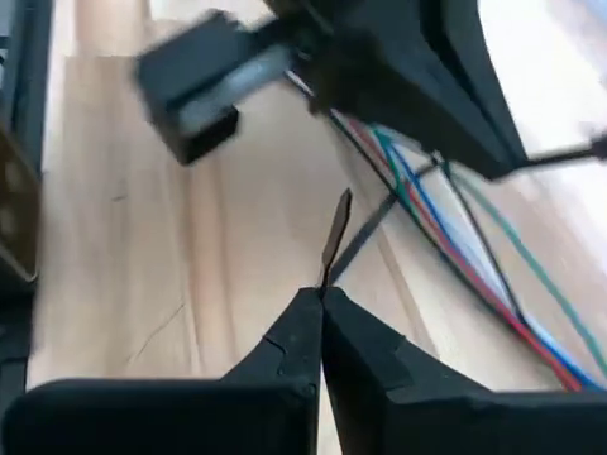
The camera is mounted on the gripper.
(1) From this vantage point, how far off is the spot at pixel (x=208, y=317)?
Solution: roughly 0.149 meters
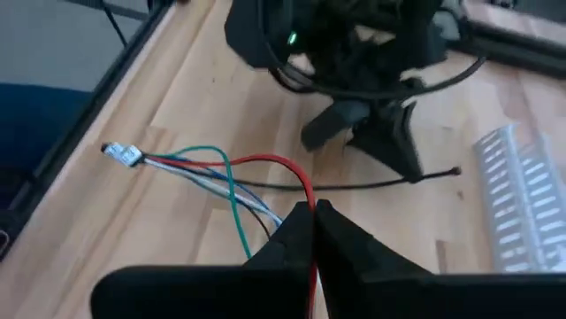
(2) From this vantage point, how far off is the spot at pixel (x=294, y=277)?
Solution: roughly 0.036 meters
